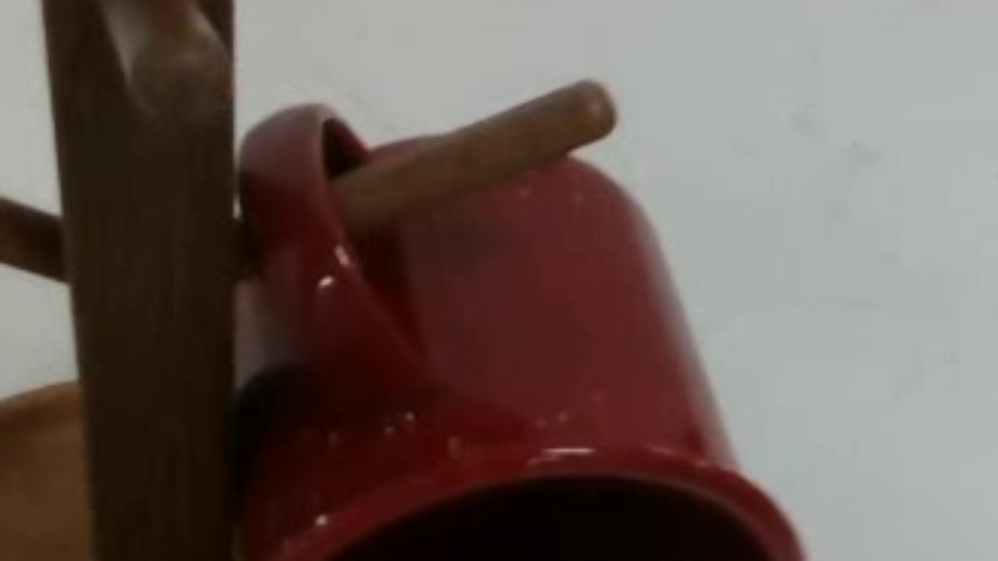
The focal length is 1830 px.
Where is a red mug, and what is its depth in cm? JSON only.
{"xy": [495, 441], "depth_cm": 27.4}
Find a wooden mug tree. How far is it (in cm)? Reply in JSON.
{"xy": [122, 137], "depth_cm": 24.2}
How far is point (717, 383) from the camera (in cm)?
46.0
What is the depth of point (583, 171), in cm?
33.6
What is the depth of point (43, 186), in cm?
45.5
